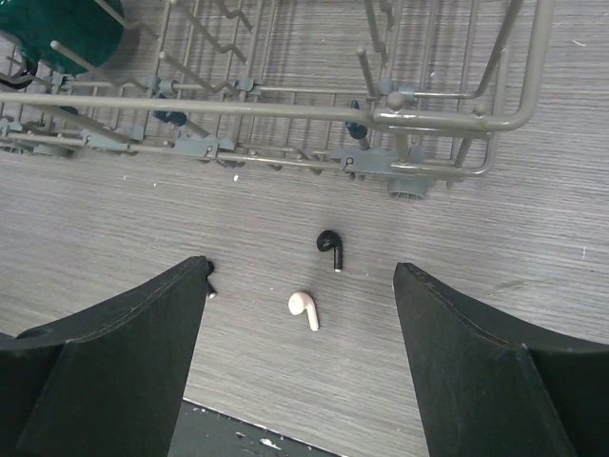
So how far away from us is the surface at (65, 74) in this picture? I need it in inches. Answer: The camera is 12.6 inches from the surface at (65, 74).
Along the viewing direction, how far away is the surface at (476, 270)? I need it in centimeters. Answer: The camera is 25.7 centimeters from the surface at (476, 270).
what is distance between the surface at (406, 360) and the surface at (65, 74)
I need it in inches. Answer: My estimate is 14.4 inches.
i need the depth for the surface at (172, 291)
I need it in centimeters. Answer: Looks like 11.4 centimeters.
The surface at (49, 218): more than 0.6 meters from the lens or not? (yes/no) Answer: No
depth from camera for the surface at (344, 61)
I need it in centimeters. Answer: Maybe 29.5 centimeters.
